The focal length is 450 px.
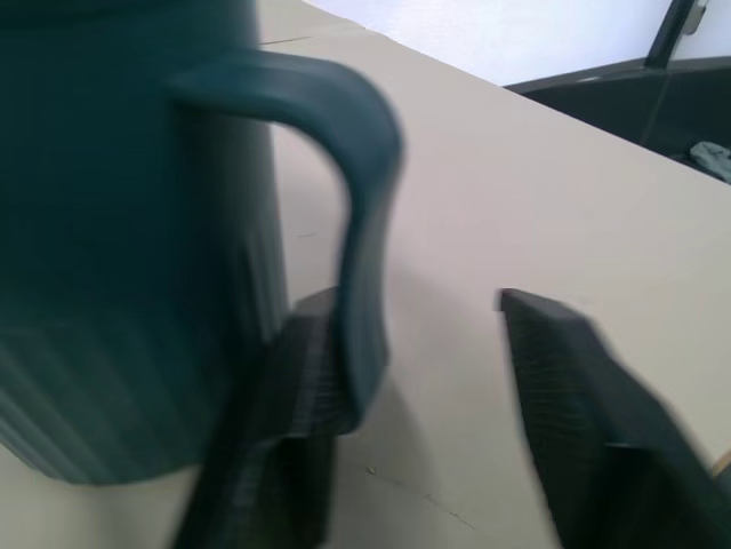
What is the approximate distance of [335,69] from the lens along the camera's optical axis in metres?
0.071

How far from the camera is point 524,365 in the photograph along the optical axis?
0.085 m

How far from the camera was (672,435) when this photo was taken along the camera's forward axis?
0.062 metres

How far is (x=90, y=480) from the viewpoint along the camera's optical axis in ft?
0.340

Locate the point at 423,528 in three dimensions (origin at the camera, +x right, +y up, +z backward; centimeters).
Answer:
(1.4, -5.5, -9.6)

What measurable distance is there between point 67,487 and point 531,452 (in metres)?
0.104

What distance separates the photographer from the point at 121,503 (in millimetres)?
102

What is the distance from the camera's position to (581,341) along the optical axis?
0.073 meters

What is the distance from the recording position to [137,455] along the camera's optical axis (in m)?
0.099

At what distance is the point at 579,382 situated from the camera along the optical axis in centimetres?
6.7

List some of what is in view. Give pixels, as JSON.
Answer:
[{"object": "handle", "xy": [367, 228]}]

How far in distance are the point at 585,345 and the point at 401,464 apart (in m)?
0.055

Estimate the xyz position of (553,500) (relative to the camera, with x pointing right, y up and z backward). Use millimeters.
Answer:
(32, -37, -73)

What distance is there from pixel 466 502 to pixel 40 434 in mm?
92
